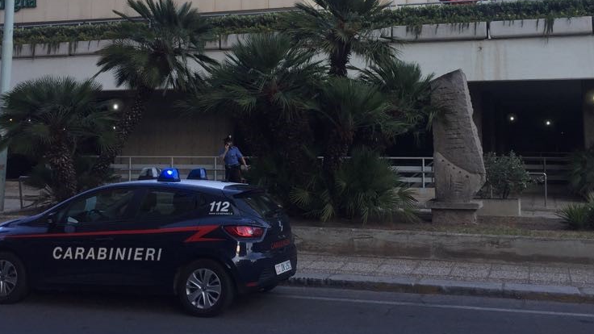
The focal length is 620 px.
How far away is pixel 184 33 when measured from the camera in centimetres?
1300

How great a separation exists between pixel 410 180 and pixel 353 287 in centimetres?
745

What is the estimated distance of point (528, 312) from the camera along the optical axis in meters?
7.35

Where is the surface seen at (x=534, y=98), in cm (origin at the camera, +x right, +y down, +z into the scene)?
(997, -289, 2537)

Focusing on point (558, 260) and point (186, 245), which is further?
point (558, 260)

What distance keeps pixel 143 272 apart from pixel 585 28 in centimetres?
1489

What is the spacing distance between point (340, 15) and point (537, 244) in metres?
5.37

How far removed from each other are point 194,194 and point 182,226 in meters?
0.42

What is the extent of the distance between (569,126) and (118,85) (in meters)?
28.4

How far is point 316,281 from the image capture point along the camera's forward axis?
8789mm

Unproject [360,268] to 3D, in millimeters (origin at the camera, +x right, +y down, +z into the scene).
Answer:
(982, 1563, 9573)

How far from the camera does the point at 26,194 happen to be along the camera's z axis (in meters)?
19.6

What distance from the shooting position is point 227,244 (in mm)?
6865

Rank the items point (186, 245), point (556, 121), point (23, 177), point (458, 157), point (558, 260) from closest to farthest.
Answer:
point (186, 245) → point (558, 260) → point (458, 157) → point (23, 177) → point (556, 121)

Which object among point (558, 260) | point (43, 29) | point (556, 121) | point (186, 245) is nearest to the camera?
point (186, 245)

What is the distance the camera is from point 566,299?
7.86 m

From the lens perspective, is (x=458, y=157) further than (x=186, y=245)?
Yes

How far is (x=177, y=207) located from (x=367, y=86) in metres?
5.08

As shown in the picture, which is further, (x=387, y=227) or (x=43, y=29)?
(x=43, y=29)

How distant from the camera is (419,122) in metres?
12.0

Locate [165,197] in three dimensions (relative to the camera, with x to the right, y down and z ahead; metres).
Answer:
(-1.55, 0.35, 7.41)

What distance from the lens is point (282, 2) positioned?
2671 centimetres

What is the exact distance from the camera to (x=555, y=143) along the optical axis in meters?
35.2
